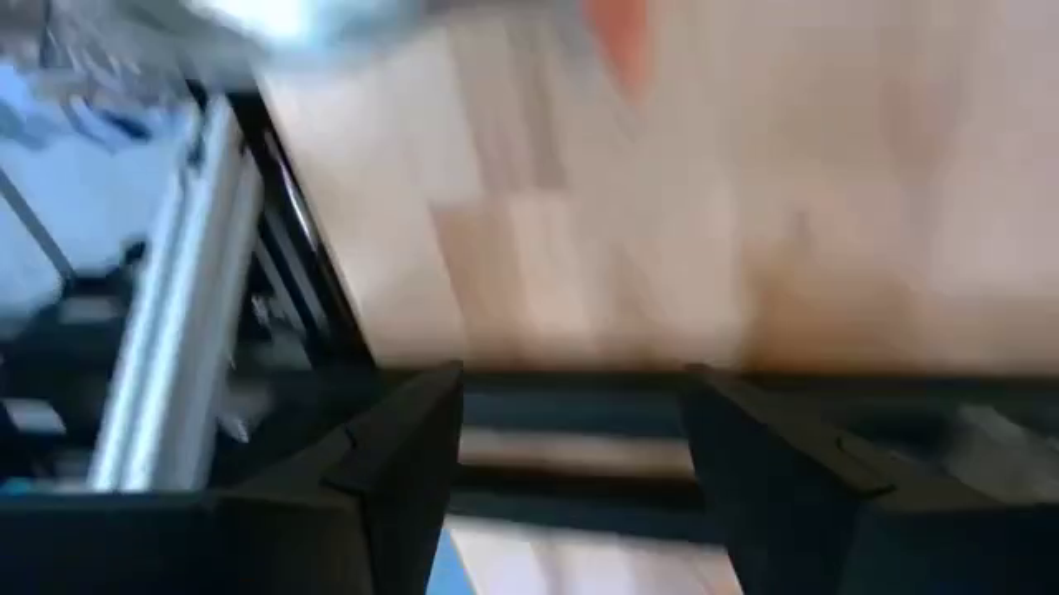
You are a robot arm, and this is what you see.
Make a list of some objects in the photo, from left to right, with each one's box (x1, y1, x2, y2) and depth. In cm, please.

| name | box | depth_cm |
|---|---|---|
| black metal bar | [7, 359, 1059, 440] | 17.1 |
| silver metal object | [88, 101, 261, 491] | 14.2 |
| black metal bar | [228, 93, 374, 367] | 18.1 |
| black metal bar | [448, 464, 721, 544] | 18.0 |
| orange object | [582, 0, 650, 99] | 12.5 |

